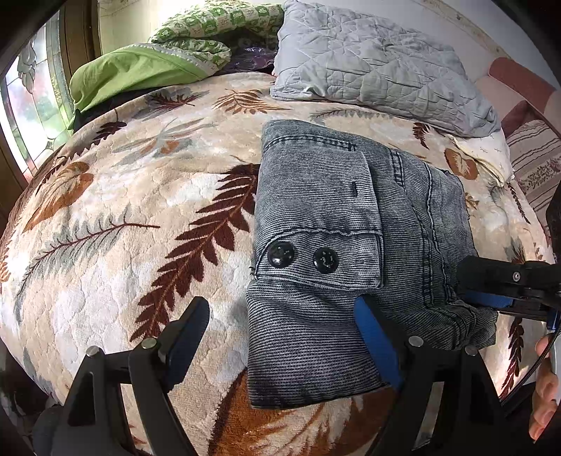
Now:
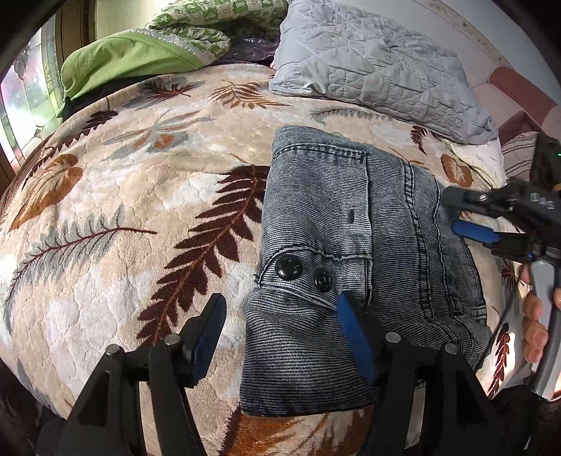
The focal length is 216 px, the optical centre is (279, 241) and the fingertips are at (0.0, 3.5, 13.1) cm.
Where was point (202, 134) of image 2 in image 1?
[205, 139]
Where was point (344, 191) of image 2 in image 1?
[334, 178]
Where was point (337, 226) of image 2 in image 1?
[331, 211]
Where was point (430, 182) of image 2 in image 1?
[421, 170]
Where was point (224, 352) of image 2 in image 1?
[216, 336]
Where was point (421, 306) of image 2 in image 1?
[423, 292]
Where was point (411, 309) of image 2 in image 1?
[414, 294]
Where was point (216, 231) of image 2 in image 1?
[214, 224]
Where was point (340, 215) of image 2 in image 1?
[334, 201]
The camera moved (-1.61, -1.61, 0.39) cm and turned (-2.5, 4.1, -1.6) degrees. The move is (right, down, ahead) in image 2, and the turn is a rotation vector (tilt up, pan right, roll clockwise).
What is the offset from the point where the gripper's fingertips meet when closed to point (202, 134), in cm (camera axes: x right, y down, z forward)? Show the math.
Match in image 1: (205, 139)
Lens distortion: large, but it has little effect on this depth
Without the rotation = (205, 139) rotated by (2.5, -4.1, 1.6) degrees = (189, 122)
Disparity in x = 189 - 202 = -13 px
Pixels from centre = 189 - 279 = -90 px
Depth = (focal length * move right - pixels from centre * move ahead) / disparity = (216 * (-1.61) - (-90) * 0.39) / (-13) = (-347.76 - (-35.1)) / (-13) = -312.66 / (-13) = 24.1 cm
Right of the camera ≈ -10.0 cm
Down from the camera ≈ -13.8 cm
Offset = (right, down, depth) - fingertips = (-10.0, -13.8, 24.1) - (0.0, 3.5, 13.1) = (-10.0, -17.3, 11.0) cm
If I closed now, would that point be between the fingertips? no
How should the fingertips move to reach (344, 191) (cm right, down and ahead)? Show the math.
Match in image 1: (334, 178)
Lens distortion: small
Without the rotation = (334, 178) rotated by (2.5, -4.1, 1.6) degrees = (320, 170)
Disparity in x = 320 - 344 = -24 px
Pixels from centre = 320 - 279 = 41 px
Depth = (focal length * move right - pixels from centre * move ahead) / disparity = (216 * (-1.61) - 41 * 0.39) / (-24) = (-347.76 - 15.99) / (-24) = -363.75 / (-24) = 15.2 cm
Right of the camera ≈ 4.8 cm
Down from the camera ≈ -3.7 cm
Offset = (right, down, depth) - fingertips = (4.8, -3.7, 15.2) - (0.0, 3.5, 13.1) = (4.8, -7.2, 2.1) cm
If I closed now, would that point be between the fingertips? no
